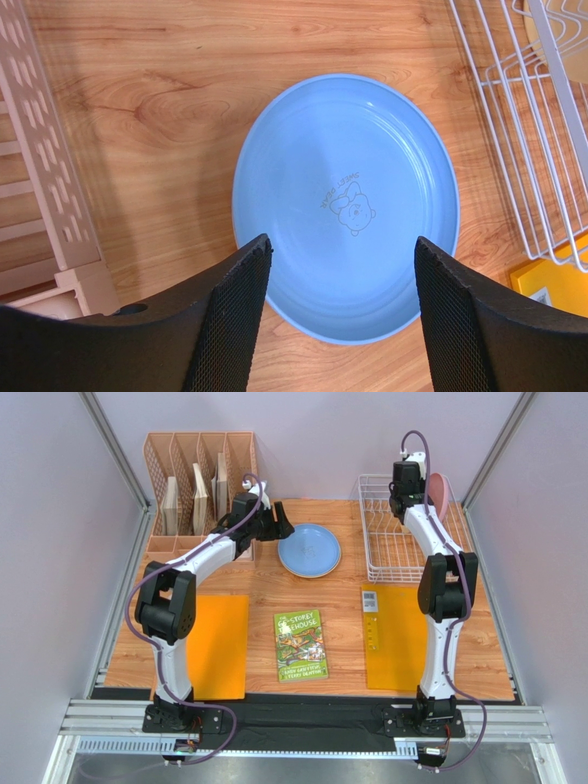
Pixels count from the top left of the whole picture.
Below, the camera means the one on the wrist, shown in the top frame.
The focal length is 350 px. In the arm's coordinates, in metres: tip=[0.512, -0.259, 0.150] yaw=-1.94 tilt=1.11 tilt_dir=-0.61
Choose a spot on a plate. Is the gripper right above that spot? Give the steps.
Plate: pixel (345, 204)
Where the gripper would land: (264, 252)
Error right in the image ~ 0.062 m
Error up in the image ~ 0.040 m
Image right, in the arm's axes = (cos(yaw), sin(yaw)) = (cos(-1.94), sin(-1.94)) = (-0.361, -0.933)
Image up, in the arm's axes = (-sin(yaw), cos(yaw)) = (0.933, -0.361)
Move = error right * image right + error up * image up = 0.062 * (-0.361, -0.933) + 0.040 * (0.933, -0.361) = (0.015, -0.072) m
New position = tip + move = (0.512, -0.259) + (0.015, -0.072) = (0.527, -0.331) m
Length of the move = sqrt(0.015**2 + (-0.072)**2) = 0.074 m
Lined up (within 0.02 m)? 0.074 >= 0.02, so no
